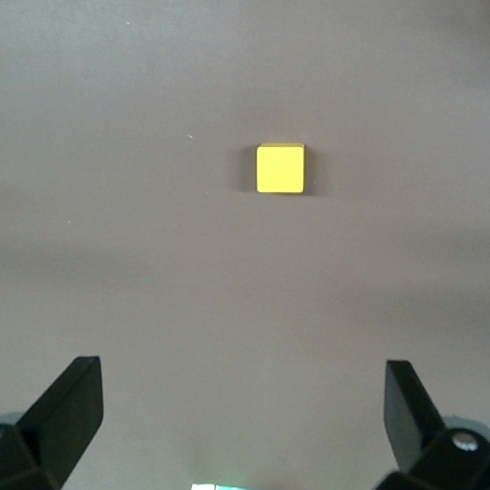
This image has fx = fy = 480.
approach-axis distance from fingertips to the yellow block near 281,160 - 36.0cm
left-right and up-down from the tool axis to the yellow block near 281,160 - right by 1.6cm and up by 5.7cm
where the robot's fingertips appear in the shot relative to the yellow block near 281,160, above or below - below
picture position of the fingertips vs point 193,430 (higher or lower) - higher
